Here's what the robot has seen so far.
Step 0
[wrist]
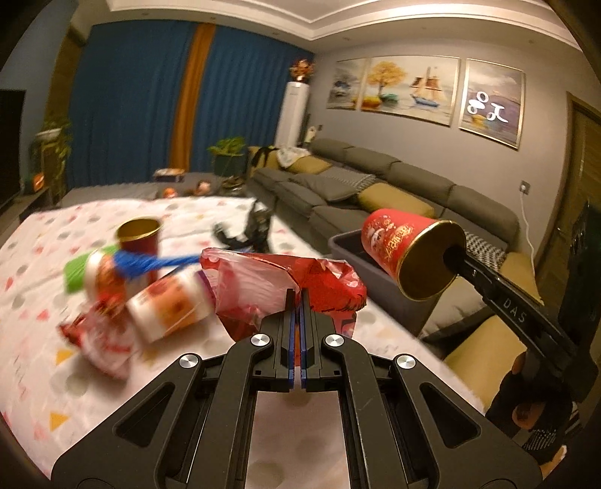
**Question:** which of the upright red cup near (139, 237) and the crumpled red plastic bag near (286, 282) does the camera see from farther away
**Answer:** the upright red cup

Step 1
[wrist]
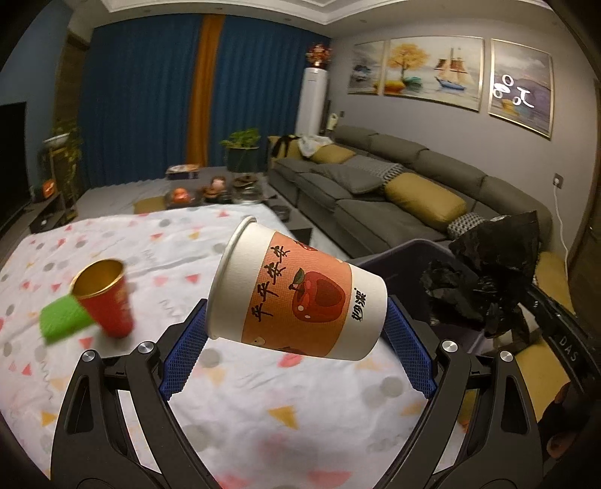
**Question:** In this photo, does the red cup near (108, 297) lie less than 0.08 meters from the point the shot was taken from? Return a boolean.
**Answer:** false

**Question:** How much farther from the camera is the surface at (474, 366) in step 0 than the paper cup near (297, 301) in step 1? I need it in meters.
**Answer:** 0.2 meters

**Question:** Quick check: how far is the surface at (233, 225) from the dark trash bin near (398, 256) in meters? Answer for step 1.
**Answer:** 0.3 meters

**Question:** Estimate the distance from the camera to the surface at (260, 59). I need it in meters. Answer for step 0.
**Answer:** 2.6 meters

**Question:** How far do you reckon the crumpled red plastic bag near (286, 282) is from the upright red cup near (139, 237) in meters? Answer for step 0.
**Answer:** 0.2 meters

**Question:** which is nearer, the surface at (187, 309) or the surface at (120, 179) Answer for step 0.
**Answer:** the surface at (187, 309)

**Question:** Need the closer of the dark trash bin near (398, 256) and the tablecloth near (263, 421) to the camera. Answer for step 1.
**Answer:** the tablecloth

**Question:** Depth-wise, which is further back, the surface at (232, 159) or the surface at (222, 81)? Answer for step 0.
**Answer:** the surface at (222, 81)

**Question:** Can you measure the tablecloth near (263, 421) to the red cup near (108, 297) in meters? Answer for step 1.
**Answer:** 0.2 meters

